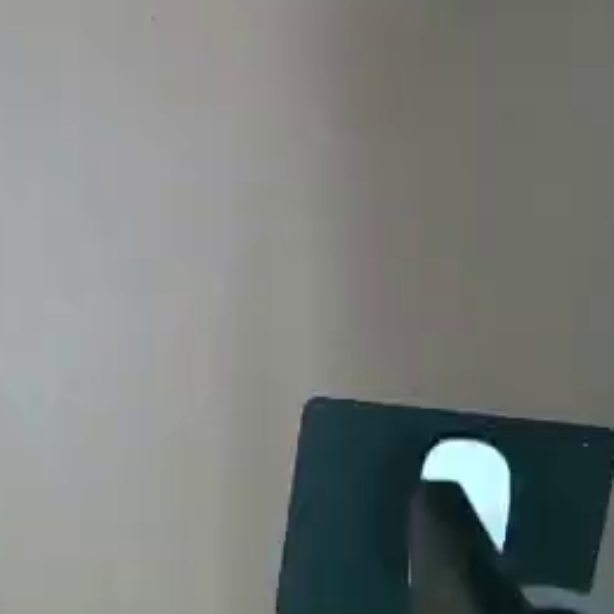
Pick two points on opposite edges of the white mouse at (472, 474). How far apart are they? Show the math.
Physical size ≈ 6.5 cm
Opposite edges: (437, 442), (510, 510)
Size in pixels = √((510 − 437)² + (510 − 442)²) = 100 px
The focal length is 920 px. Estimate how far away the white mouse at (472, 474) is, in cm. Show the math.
Depth = focal length × physical size / size in pixels = 920 × 6.5 / 100 = 59.8 cm
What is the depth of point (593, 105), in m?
0.560
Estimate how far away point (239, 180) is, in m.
0.574
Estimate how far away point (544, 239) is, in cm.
57.5
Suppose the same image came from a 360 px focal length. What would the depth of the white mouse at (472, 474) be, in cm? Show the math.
Depth = focal length × physical size / size in pixels = 360 × 6.5 / 100 = 23.4 cm
